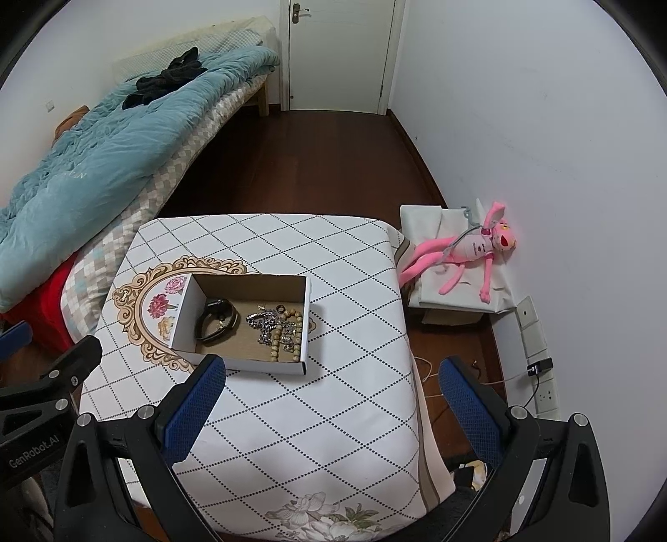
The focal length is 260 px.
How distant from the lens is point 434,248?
31.50 inches

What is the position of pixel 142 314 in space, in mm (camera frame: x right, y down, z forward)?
(-340, 55, 373)

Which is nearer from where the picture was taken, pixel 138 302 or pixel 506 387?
pixel 138 302

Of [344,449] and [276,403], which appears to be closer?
[344,449]

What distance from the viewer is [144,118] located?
1.759 feet

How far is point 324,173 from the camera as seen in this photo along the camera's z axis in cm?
135.6

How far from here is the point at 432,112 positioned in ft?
3.759

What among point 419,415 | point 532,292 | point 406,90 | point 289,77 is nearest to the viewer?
point 419,415

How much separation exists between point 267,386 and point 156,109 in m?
1.036

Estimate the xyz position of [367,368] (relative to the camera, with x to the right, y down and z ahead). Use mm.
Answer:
(53, 122, 357)

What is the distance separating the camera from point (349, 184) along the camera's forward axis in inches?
51.92

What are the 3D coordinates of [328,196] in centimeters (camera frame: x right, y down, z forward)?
(-1.4, -43.7, 124.6)

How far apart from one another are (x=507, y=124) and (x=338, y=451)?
1.007m

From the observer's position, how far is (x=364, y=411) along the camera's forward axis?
0.323 m

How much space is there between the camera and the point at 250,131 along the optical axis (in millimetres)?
1644

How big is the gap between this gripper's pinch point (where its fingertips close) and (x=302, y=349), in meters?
0.174

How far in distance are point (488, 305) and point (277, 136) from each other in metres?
1.677

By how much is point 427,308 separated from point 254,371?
57.2cm

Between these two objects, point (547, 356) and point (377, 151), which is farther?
point (377, 151)

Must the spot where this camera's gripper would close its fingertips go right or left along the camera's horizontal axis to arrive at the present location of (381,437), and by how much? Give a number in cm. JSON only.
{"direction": "right", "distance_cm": 6.7}

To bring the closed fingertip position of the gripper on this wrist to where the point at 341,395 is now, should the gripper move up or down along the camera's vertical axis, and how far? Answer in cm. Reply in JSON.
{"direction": "down", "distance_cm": 11.8}

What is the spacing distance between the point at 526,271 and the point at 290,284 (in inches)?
27.62

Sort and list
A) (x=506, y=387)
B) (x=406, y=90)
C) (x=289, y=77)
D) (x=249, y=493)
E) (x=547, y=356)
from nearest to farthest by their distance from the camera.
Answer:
1. (x=249, y=493)
2. (x=547, y=356)
3. (x=506, y=387)
4. (x=406, y=90)
5. (x=289, y=77)

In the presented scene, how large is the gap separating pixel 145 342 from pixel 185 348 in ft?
0.366

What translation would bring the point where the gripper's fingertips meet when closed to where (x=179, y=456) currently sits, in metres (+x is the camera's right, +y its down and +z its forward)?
(-0.052, 0.021, -0.069)

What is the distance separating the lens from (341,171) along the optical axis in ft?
4.518

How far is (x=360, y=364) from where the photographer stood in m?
0.360
